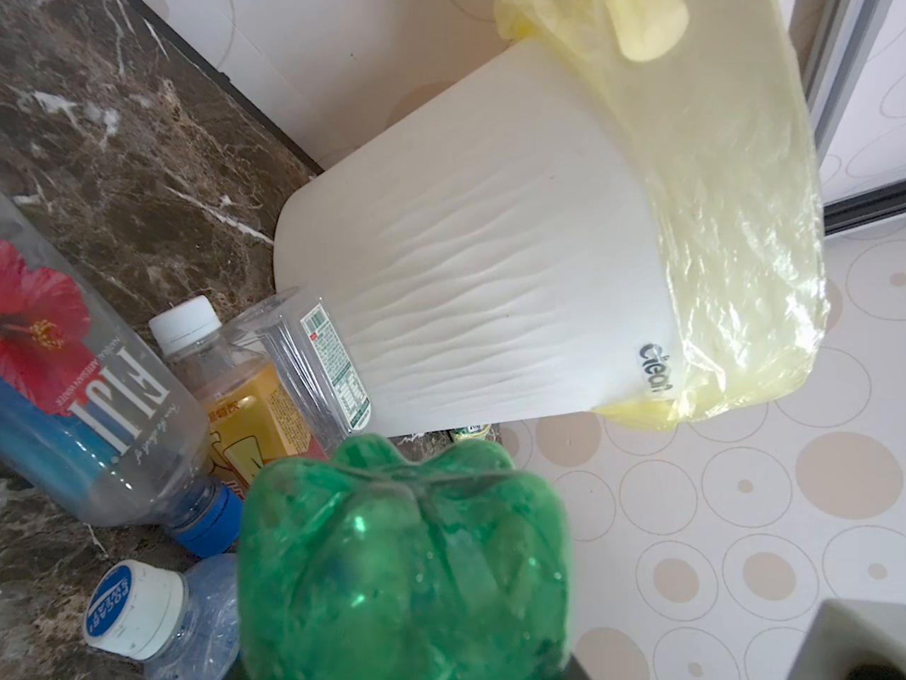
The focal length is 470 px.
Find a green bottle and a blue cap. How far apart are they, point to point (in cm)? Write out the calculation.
Green bottle: pixel (386, 585), depth ≈ 6.2 cm
Blue cap: pixel (212, 534), depth ≈ 21.4 cm
Offset across the image ≈ 9.1 cm
Depth offset = 21.4 − 6.2 = 15.2 cm
Total distance = √(offset across the image² + depth offset²) = √(9.1² + 15.2²) = 17.7 cm
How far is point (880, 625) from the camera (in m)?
0.100
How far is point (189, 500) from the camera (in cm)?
20.5
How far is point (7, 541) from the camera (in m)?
0.180
